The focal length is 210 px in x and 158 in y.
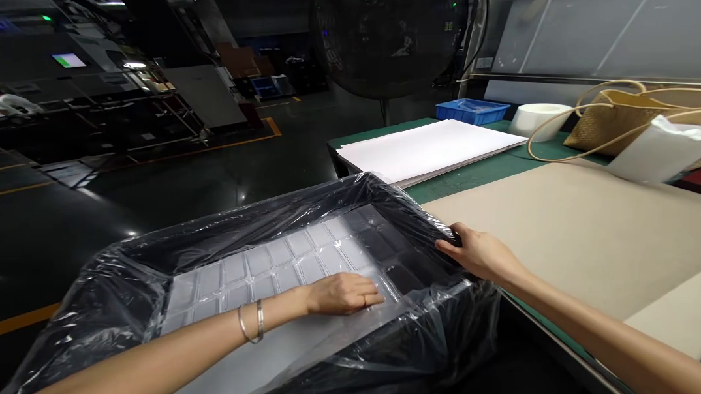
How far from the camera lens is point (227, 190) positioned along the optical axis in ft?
6.816

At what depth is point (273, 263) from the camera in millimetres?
480

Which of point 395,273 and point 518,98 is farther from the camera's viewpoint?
point 518,98

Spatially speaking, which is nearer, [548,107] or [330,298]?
[330,298]

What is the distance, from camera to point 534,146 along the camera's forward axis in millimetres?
603

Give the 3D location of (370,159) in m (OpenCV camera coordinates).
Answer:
(0.058, -0.141, 0.578)

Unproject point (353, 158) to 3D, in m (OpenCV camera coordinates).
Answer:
(0.010, -0.151, 0.604)

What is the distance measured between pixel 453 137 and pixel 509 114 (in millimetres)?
413

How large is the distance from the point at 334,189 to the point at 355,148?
251mm

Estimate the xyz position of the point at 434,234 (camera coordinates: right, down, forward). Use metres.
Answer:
(0.139, 0.082, 0.337)

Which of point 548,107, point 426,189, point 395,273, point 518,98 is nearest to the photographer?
point 395,273

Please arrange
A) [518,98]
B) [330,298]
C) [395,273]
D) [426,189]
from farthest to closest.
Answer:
[518,98]
[426,189]
[395,273]
[330,298]

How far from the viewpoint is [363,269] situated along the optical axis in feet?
1.397

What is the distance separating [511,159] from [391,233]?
0.441 m

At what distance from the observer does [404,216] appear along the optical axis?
40.2 cm

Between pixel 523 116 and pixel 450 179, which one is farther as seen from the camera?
pixel 523 116

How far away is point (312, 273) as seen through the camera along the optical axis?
1.438ft

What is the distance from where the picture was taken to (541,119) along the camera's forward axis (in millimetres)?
578

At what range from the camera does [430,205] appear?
431 mm

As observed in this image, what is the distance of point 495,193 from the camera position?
16.55 inches

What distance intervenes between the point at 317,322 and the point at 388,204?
30.0 centimetres

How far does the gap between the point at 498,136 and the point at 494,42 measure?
51.7 centimetres

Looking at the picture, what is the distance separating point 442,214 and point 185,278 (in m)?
0.581
